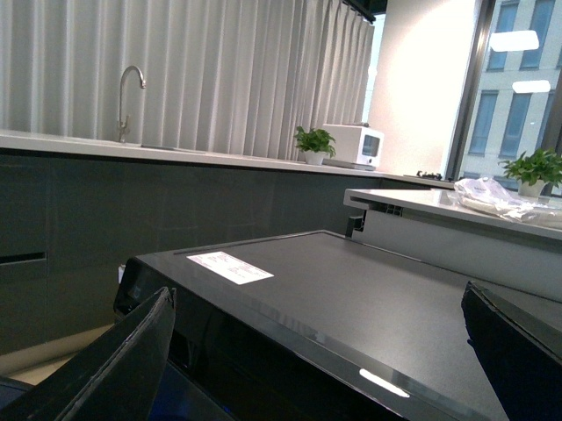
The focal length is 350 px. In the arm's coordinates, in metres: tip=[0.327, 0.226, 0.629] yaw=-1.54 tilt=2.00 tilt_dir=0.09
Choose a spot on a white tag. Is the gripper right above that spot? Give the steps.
White tag: at (229, 266)
Spot straight below the gripper: below the image
Gap right in the image ≈ -0.070 m
Gap up in the image ≈ 0.416 m
Image right, in the arm's axes = (cos(yaw), sin(yaw)) = (cos(-1.54), sin(-1.54)) = (0.031, -1.000)
Image up, in the arm's axes = (-sin(yaw), cos(yaw)) = (1.000, 0.031)
Move = gap right × image right + gap up × image up = -0.070 × (0.031, -1.000) + 0.416 × (1.000, 0.031) = (0.414, 0.083) m
Goal = tip + move = (0.327, 0.226) + (0.414, 0.083) = (0.741, 0.309) m
Distance to move = √(0.414² + 0.083²) = 0.422 m
Lined up (within 0.02 m)? 0.422 ≥ 0.02, so no
